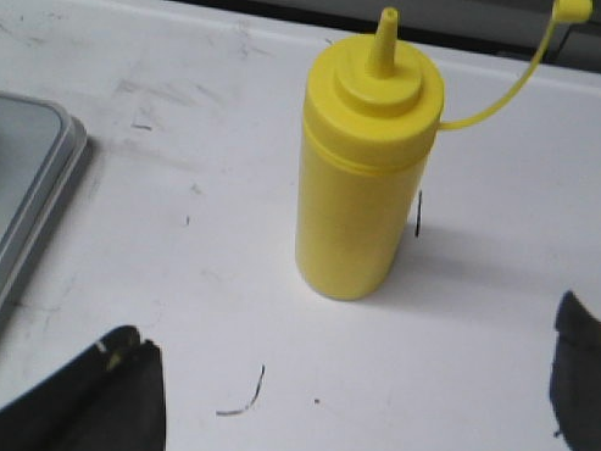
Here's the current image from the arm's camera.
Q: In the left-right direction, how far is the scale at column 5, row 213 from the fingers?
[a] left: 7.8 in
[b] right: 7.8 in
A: a
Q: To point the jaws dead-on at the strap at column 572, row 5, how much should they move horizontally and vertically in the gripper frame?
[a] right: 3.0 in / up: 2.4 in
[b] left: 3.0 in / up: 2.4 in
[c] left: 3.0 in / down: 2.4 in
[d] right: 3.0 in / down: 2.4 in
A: a
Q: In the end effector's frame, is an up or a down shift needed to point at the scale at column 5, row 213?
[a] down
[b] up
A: a
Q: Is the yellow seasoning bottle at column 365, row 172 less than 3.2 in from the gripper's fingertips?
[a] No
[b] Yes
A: a
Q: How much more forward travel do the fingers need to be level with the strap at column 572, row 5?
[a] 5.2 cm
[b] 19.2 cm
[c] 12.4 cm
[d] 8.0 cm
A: c
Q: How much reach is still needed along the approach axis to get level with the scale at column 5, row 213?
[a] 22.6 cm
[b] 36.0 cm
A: a
